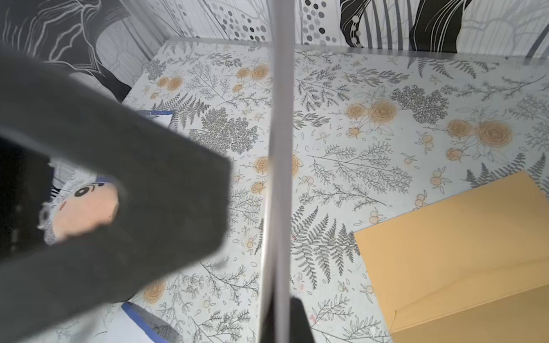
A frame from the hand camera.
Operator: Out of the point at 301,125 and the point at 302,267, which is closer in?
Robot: point at 302,267
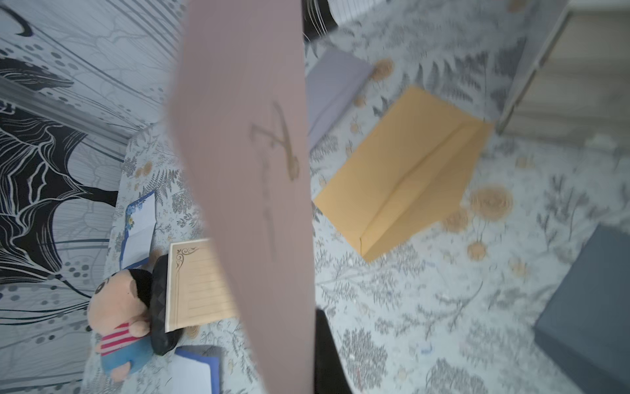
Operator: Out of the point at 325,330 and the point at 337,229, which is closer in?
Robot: point at 325,330
